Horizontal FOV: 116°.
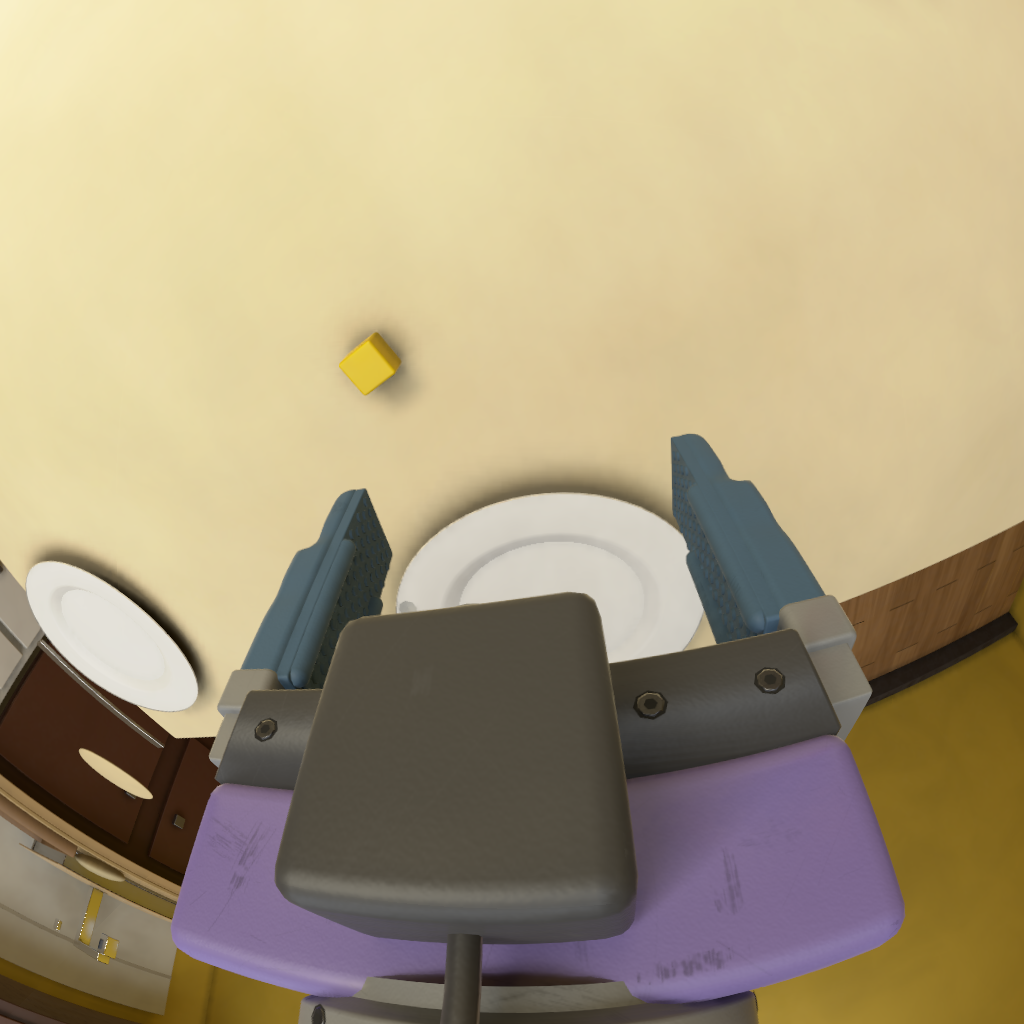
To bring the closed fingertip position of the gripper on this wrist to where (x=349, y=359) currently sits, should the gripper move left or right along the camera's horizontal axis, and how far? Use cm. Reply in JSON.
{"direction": "left", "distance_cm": 9.8}

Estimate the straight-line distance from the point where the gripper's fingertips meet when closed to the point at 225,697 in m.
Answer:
0.103

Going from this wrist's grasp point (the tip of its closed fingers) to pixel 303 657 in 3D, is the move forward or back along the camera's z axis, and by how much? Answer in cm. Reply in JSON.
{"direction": "back", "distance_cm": 5.9}

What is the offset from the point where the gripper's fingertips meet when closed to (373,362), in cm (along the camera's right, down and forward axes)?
(-8.3, -8.2, 11.8)

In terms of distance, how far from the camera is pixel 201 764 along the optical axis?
1.732 m

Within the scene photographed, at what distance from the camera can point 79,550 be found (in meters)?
0.386

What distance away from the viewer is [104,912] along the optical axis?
1.248m

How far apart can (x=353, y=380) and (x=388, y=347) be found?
0.030 meters

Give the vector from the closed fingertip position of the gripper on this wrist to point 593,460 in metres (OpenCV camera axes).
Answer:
(0.053, -0.031, 0.183)

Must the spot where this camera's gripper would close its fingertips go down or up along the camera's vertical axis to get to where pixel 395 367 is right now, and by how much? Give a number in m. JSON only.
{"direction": "up", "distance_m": 0.081}

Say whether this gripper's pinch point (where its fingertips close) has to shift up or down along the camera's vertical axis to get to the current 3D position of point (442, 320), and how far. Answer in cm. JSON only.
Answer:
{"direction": "up", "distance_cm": 11.0}

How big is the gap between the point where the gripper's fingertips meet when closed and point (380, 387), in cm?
18.9

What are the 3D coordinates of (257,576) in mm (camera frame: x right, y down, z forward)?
(-223, 56, 401)

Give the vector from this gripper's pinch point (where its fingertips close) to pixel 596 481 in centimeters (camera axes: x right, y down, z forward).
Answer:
(5.6, -1.7, 19.3)

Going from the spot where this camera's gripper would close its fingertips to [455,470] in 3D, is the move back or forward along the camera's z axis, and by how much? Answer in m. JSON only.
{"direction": "forward", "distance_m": 0.186}

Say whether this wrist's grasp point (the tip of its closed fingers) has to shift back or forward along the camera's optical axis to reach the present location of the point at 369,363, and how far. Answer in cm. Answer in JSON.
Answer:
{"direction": "forward", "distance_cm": 11.8}

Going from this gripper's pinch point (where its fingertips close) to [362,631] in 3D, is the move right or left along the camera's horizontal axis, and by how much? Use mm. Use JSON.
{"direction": "left", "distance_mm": 21}

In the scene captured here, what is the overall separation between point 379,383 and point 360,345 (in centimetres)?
2.6

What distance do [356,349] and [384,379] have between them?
0.97 inches

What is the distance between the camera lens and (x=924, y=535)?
1.272 ft
